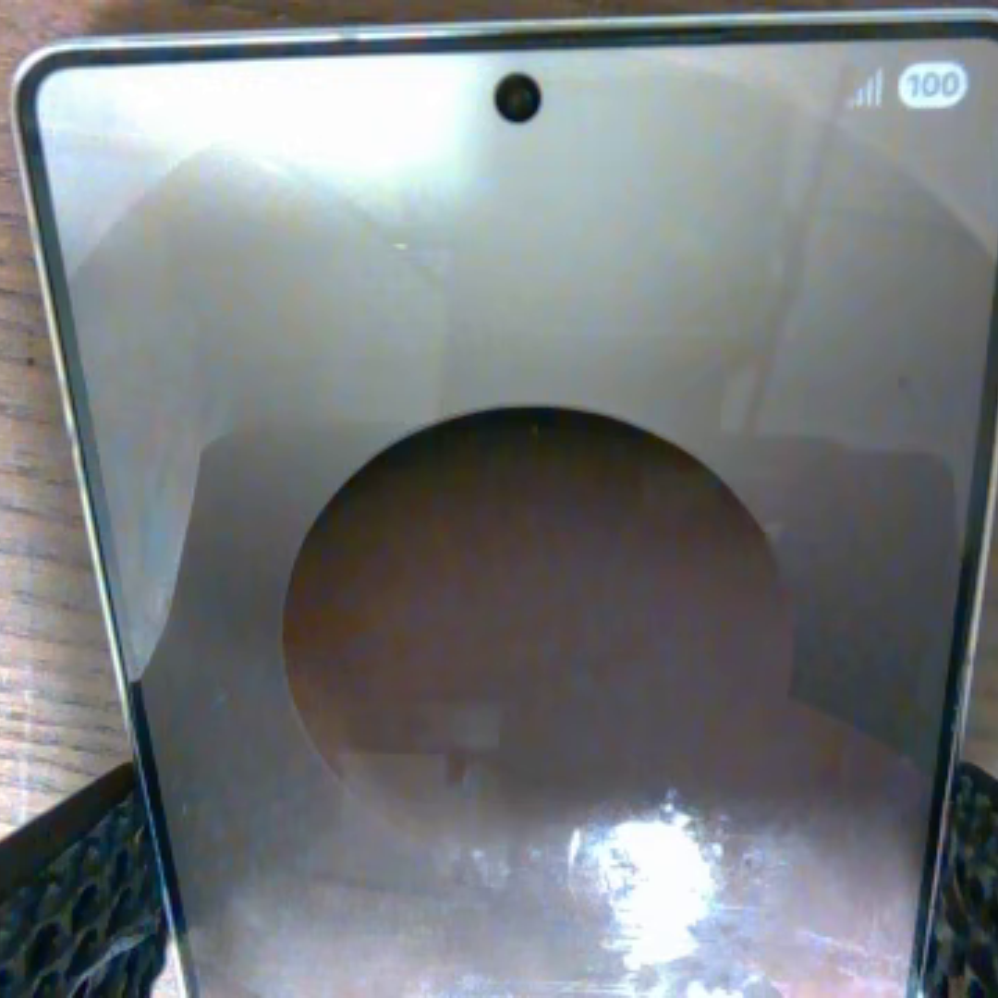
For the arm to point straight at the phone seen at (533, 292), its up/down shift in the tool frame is 54 millimetres up.
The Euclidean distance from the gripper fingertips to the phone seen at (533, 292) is 54 millimetres.
